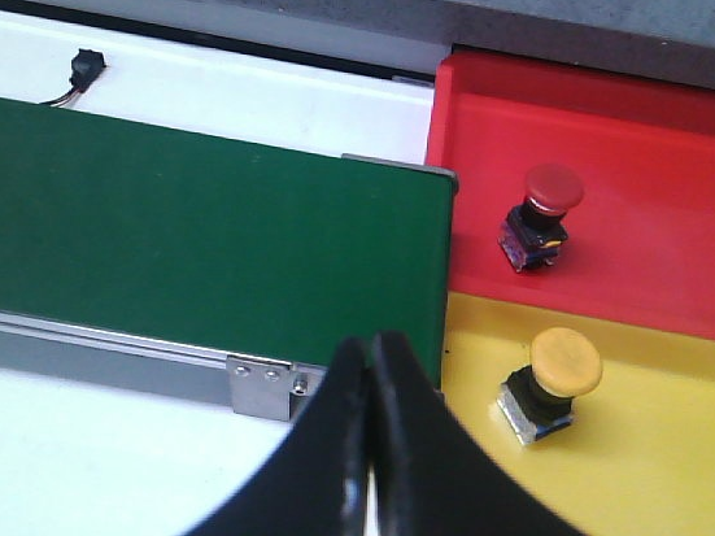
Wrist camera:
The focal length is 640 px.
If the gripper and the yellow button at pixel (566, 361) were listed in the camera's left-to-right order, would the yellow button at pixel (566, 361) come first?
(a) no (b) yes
a
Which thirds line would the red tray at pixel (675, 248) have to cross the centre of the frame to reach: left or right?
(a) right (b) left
b
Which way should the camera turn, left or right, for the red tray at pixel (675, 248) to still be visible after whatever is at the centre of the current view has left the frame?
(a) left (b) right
b
